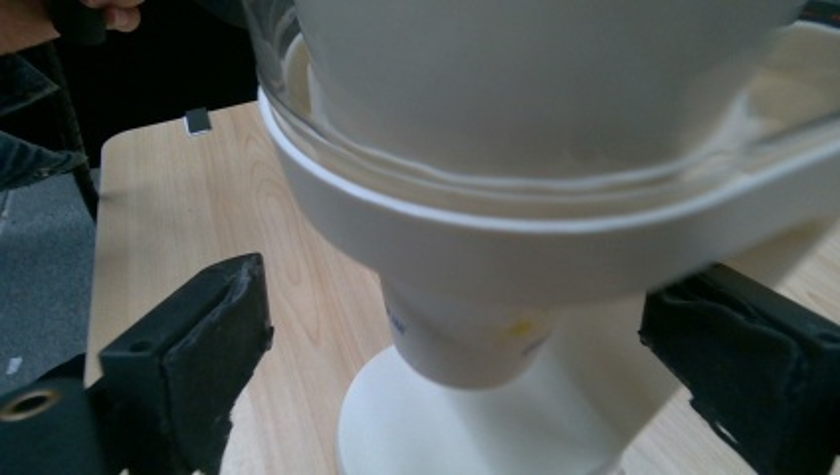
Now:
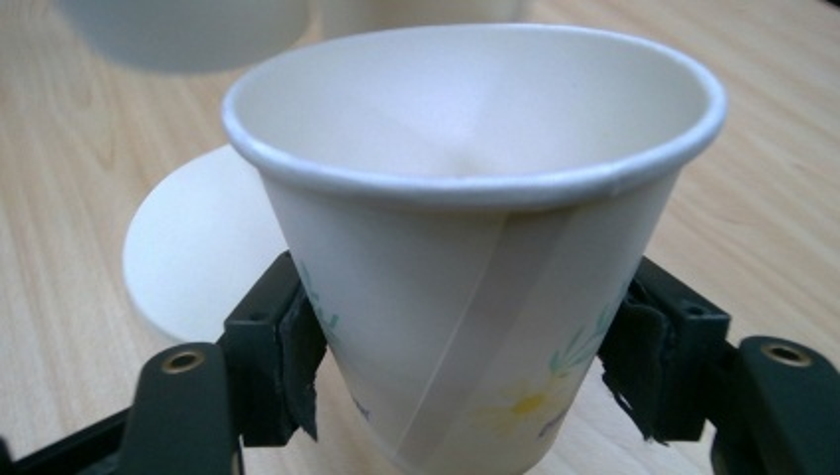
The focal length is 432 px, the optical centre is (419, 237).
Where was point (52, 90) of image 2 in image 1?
[273, 268]
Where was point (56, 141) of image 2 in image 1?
[278, 315]
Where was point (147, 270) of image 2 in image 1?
[356, 451]
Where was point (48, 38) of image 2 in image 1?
[269, 221]
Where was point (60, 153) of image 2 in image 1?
[281, 326]
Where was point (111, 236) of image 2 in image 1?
[321, 409]
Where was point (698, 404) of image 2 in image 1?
on the gripper
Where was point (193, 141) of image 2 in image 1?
[378, 324]
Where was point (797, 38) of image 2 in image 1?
out of view
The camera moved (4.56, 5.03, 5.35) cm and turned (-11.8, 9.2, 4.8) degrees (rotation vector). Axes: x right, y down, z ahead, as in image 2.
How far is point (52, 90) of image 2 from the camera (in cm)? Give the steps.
Same point in image 1: (273, 268)
Lens distortion: small
With the camera's turn undone = (273, 268) rotated by (11.8, -9.2, -4.8) degrees = (189, 194)
Disparity in x = 189 - 52 = 137 px
Pixels from centre = 189 - 419 = -230 px
Depth = (focal length * move right - pixels from centre * move ahead) / disparity = (432 * 4.56 - (-230) * 5.35) / 137 = (1969.92 - (-1230.5)) / 137 = 3200.42 / 137 = 23.4 cm
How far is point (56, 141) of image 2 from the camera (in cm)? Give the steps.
Same point in image 1: (278, 315)
Lens distortion: small
With the camera's turn undone = (278, 315) rotated by (11.8, -9.2, -4.8) degrees = (204, 242)
Disparity in x = 204 - 56 = 148 px
Pixels from centre = 204 - 419 = -215 px
Depth = (focal length * move right - pixels from centre * move ahead) / disparity = (432 * 4.56 - (-215) * 5.35) / 148 = (1969.92 - (-1150.25)) / 148 = 3120.17 / 148 = 21.1 cm
